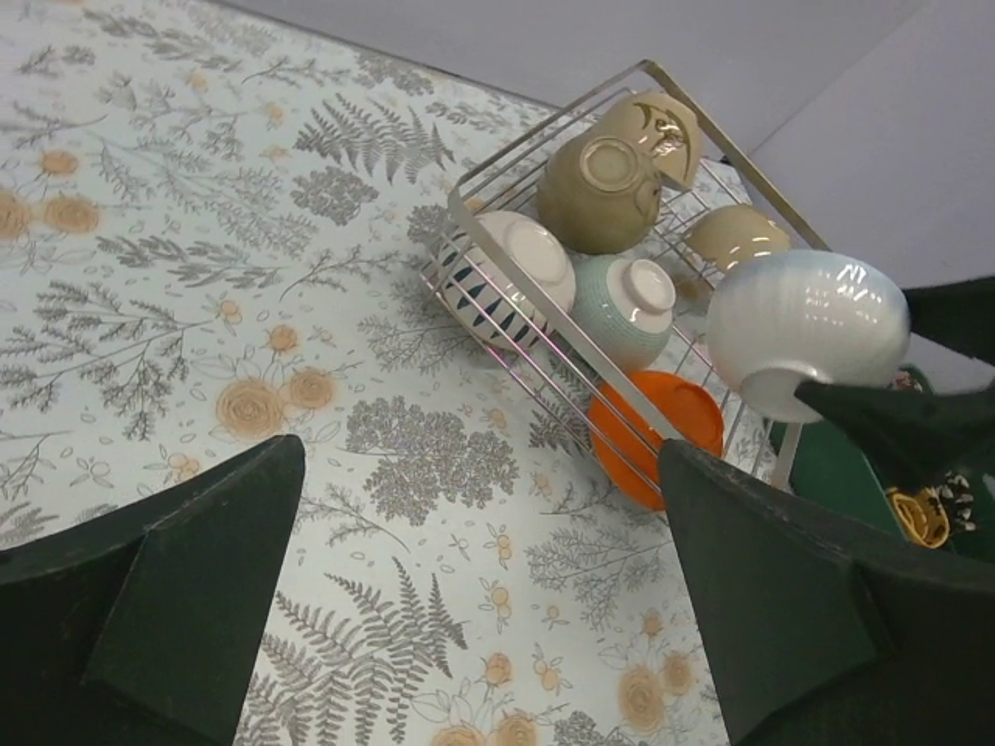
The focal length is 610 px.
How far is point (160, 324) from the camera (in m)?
0.363
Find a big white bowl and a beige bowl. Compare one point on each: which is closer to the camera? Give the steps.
Big white bowl: at (802, 314), depth ≈ 33.4 cm
Beige bowl: at (734, 233), depth ≈ 57.4 cm
Depths: 33.4 < 57.4
Answer: big white bowl
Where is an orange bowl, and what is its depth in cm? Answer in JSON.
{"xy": [689, 407], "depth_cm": 45.8}
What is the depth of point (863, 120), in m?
0.791
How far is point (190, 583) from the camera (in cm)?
9.5
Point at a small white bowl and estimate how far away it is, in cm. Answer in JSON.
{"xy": [534, 247], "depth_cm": 44.5}
